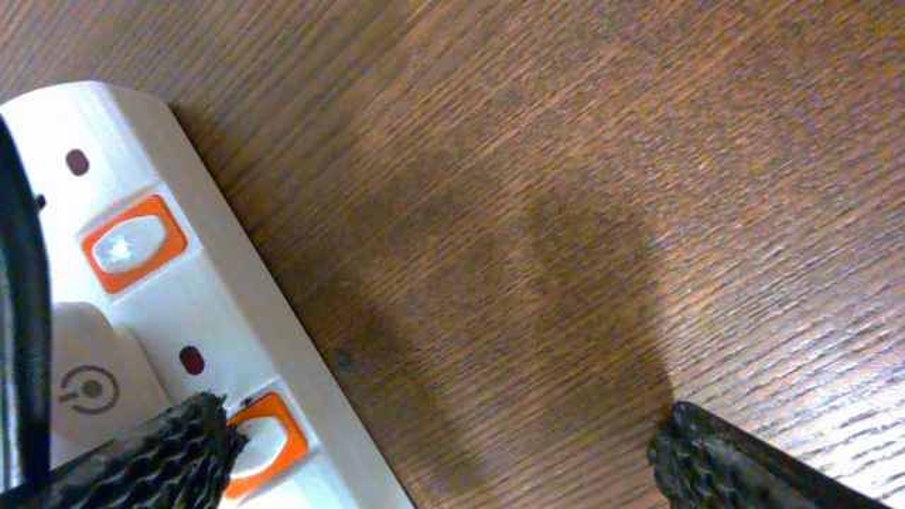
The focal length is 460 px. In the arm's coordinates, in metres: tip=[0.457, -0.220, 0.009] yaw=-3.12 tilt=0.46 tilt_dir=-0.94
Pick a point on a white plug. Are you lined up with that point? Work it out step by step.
White plug: pixel (78, 375)
Going straight down, the gripper lands at: (468, 390)
Error right in the image ≈ -0.061 m
Error up in the image ≈ 0.013 m
Image right, in the arm's axes = (cos(yaw), sin(yaw)) = (cos(-3.12), sin(-3.12)) = (-1.000, -0.022)
Image up, in the arm's axes = (-sin(yaw), cos(yaw)) = (0.022, -1.000)
Move = error right × image right + error up × image up = -0.061 × (-1.000, -0.022) + 0.013 × (0.022, -1.000) = (0.061, -0.012) m
Target = tip + move = (0.457, -0.220) + (0.061, -0.012) = (0.518, -0.232) m
Distance to move = √(0.061² + (-0.012)²) = 0.062 m
Lined up (within 0.02 m)? 0.062 ≥ 0.02, so no
